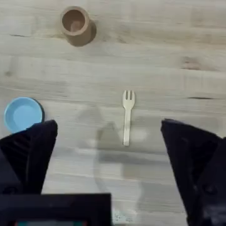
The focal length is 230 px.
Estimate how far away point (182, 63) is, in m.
0.478
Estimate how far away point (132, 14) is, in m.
0.490
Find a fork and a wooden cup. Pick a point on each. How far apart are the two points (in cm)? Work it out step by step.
Fork: pixel (127, 116), depth ≈ 47.1 cm
Wooden cup: pixel (76, 23), depth ≈ 46.7 cm
Difference in the image plane ≈ 21.6 cm
Depth difference = 47.1 - 46.7 = 0.4 cm
Straight-line distance = √(difference in the image plane² + depth difference²) = √(21.6² + 0.4²) = 21.6 cm
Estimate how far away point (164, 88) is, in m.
0.475
